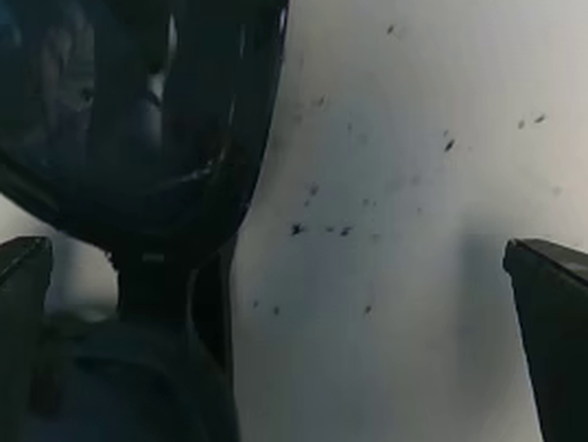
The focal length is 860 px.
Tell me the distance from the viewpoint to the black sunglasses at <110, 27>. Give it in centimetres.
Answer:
The black sunglasses at <110, 27> sits about 11 cm away.
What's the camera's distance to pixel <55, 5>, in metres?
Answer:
Roughly 0.11 m from the viewpoint.
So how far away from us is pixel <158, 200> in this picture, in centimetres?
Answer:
Depth: 12 cm.
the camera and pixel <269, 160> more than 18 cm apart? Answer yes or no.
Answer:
No.
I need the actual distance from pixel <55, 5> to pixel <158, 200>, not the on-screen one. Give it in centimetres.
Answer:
Somewhere around 3 cm.
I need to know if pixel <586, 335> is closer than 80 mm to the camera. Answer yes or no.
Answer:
No.
